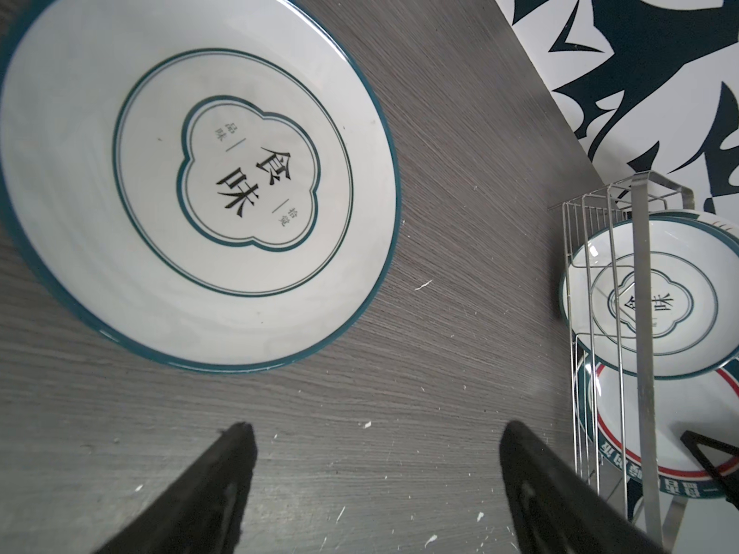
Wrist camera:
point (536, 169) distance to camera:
16.0 inches.
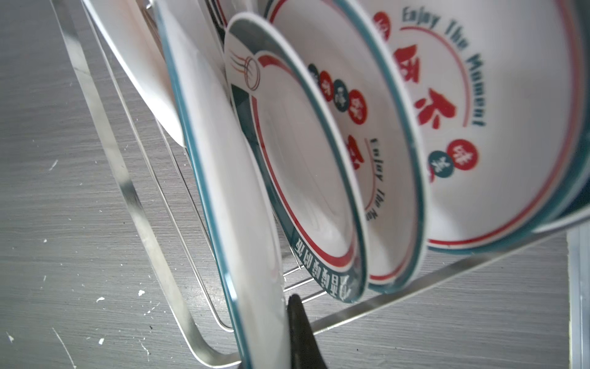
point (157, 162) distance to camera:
11.7 inches.
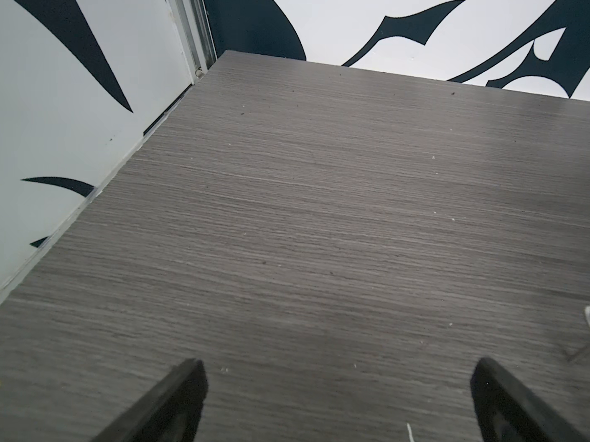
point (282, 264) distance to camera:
7.7 inches.
